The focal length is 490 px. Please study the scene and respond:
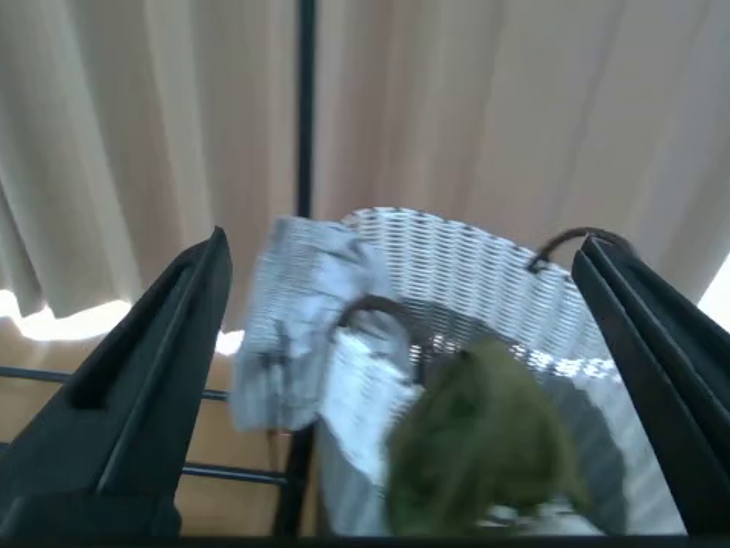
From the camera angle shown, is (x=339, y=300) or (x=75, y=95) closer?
(x=339, y=300)

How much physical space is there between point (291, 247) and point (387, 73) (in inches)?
18.40

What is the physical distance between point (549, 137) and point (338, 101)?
0.39 meters

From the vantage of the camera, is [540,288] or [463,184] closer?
[540,288]

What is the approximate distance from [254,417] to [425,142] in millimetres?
559

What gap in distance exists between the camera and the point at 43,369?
2.902 feet

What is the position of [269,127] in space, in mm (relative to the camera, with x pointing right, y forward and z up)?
(-158, 820, 244)

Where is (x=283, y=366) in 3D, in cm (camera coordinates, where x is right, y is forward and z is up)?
(-8.4, 51.0, -9.5)

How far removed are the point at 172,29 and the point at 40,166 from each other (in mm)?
330

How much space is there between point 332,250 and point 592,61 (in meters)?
0.60

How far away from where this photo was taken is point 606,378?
57.6 centimetres

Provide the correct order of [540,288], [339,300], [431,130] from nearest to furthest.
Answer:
[339,300], [540,288], [431,130]

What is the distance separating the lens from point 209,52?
74.7 cm

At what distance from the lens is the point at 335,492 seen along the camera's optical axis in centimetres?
57.0

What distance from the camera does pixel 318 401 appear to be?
1.670ft

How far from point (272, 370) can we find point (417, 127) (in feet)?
1.72

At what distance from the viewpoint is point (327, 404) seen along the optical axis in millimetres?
499

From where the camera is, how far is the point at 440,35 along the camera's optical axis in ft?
2.52

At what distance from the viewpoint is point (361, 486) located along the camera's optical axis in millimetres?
520

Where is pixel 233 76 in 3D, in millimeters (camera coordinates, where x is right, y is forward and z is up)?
(-205, 767, 306)

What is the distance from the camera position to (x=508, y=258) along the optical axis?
2.105 ft

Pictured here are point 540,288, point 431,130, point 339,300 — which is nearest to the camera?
point 339,300

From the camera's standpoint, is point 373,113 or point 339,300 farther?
point 373,113
